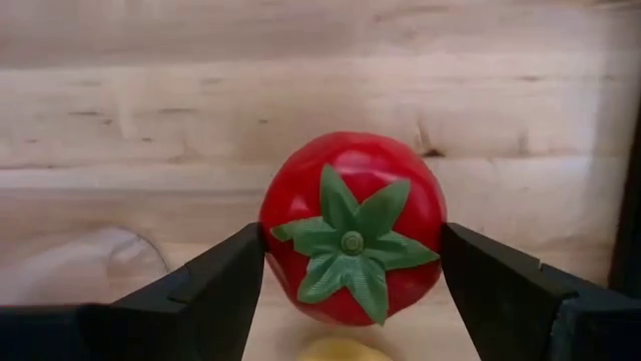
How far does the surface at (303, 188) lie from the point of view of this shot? 10 cm
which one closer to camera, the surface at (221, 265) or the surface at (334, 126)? the surface at (221, 265)
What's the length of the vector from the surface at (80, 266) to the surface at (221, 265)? 14 cm
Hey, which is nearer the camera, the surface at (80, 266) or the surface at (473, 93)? the surface at (473, 93)
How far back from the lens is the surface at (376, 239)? 10 cm
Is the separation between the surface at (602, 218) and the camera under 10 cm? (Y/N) N
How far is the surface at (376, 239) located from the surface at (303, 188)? 3 cm
